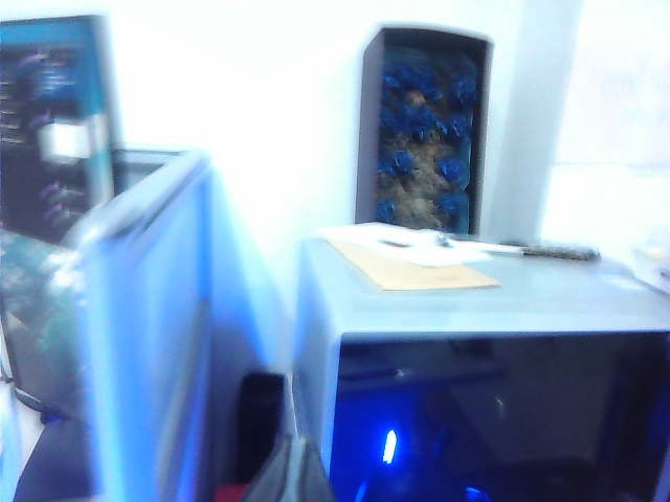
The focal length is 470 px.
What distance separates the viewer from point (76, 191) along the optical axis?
549 millimetres

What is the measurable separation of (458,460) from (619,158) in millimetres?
676

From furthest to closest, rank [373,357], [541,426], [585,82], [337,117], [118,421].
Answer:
[337,117]
[585,82]
[541,426]
[373,357]
[118,421]

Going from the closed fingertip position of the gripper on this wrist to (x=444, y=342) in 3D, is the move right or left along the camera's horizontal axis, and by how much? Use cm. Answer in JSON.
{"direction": "right", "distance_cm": 9.6}

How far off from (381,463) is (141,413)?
21.8cm

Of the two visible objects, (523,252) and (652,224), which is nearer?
(523,252)

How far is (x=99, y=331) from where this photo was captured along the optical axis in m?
0.287

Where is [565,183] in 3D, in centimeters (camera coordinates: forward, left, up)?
(85.6, -39.8, 12.3)

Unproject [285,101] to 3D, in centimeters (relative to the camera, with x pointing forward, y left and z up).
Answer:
(90.3, 11.1, 28.6)

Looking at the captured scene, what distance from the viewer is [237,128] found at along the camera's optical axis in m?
0.898

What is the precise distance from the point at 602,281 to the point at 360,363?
1.100ft

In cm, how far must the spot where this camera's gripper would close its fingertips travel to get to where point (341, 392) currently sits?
32.1

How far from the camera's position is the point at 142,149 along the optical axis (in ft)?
2.830

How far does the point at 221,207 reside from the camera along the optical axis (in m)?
0.930

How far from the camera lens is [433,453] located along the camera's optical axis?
1.455 ft

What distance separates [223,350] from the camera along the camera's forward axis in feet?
3.286

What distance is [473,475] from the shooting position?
463 millimetres

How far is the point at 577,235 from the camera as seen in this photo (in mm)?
893

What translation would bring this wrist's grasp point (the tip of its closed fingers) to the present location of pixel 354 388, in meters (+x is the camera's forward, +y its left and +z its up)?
(0.311, -0.018, -0.079)

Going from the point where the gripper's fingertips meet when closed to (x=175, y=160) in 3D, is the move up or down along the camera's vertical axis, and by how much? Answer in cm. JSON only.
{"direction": "up", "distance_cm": 16.4}

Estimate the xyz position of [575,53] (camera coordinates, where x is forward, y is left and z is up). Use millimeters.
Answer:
(798, -386, 332)

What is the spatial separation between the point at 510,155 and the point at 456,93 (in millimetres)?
179

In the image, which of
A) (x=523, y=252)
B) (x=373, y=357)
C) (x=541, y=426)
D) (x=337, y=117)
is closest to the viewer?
(x=373, y=357)

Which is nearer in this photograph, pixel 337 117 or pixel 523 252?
pixel 523 252

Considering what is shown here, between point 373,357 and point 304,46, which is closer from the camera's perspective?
point 373,357

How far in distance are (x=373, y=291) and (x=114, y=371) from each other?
251mm

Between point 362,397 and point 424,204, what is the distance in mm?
540
